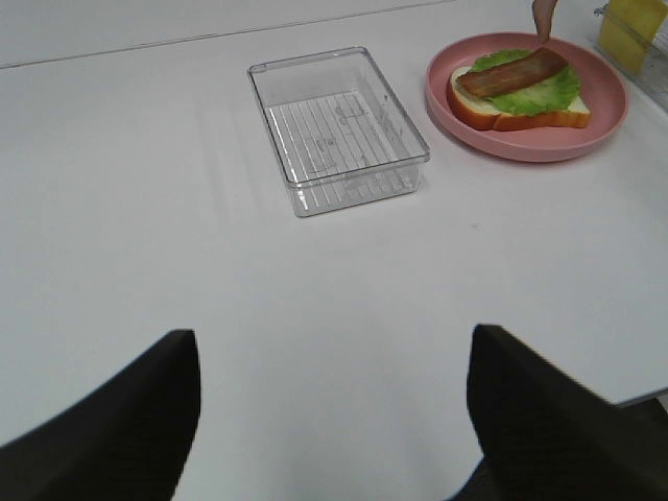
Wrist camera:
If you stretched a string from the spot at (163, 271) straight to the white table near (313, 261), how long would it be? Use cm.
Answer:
12.6 cm
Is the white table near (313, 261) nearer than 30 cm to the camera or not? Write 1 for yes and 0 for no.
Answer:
0
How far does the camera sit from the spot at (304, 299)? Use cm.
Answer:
41.6 cm
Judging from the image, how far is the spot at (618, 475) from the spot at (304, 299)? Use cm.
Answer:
35.8 cm
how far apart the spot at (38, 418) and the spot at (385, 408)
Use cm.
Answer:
23.8 cm
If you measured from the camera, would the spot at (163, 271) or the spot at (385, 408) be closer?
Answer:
The spot at (385, 408)
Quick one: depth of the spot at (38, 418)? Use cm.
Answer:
35.6 cm
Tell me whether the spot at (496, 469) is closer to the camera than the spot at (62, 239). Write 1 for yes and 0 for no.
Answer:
1
